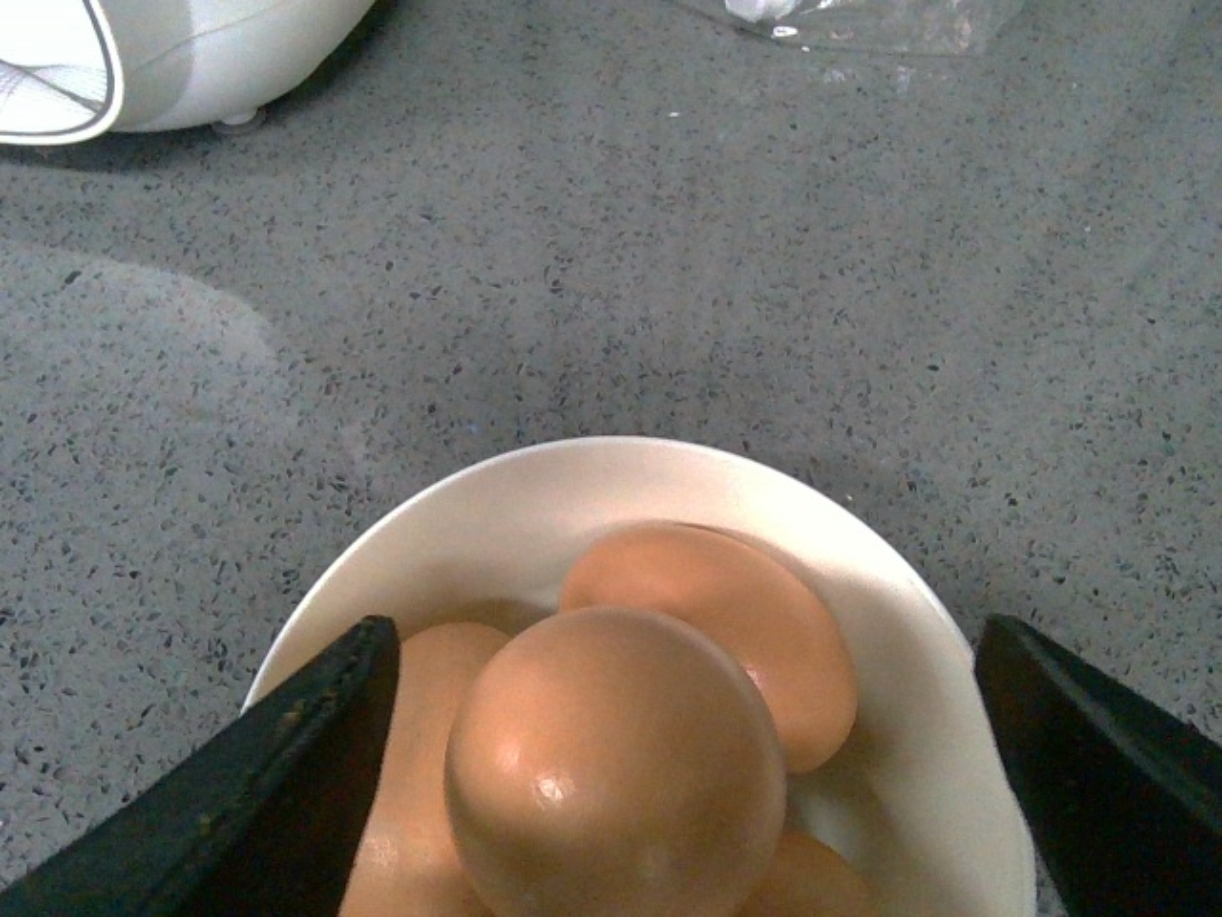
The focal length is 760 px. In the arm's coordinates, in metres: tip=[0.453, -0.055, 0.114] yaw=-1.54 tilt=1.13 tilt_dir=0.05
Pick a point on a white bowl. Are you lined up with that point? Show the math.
White bowl: at (898, 631)
Going straight down, the gripper lands at: (672, 638)
Offset right in the image ≈ 0.038 m
Offset up in the image ≈ 0.011 m
Image right, in the arm's axes = (cos(yaw), sin(yaw)) = (cos(-1.54), sin(-1.54)) = (0.031, -1.000)
Image up, in the arm's axes = (-sin(yaw), cos(yaw)) = (1.000, 0.031)
Move = offset right × image right + offset up × image up = 0.038 × (0.031, -1.000) + 0.011 × (1.000, 0.031) = (0.012, -0.038) m
Goal = tip + move = (0.453, -0.055) + (0.012, -0.038) = (0.465, -0.093) m
Length of the move = √(0.012² + (-0.038)²) = 0.040 m
Lined up (within 0.02 m)? 0.040 ≥ 0.02, so no
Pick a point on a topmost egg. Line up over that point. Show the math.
Topmost egg: at (617, 765)
Going straight down, the gripper lands at: (672, 638)
Offset right in the image ≈ -0.008 m
Offset up in the image ≈ -0.019 m
Image right, in the arm's axes = (cos(yaw), sin(yaw)) = (cos(-1.54), sin(-1.54)) = (0.031, -1.000)
Image up, in the arm's axes = (-sin(yaw), cos(yaw)) = (1.000, 0.031)
Move = offset right × image right + offset up × image up = -0.008 × (0.031, -1.000) + (-0.019) × (1.000, 0.031) = (-0.019, 0.007) m
Goal = tip + move = (0.453, -0.055) + (-0.019, 0.007) = (0.434, -0.048) m
Length of the move = √((-0.019)² + 0.007²) = 0.02025 m
Lined up before the move (within 0.02 m)? 0.02025 ≥ 0.02, so no
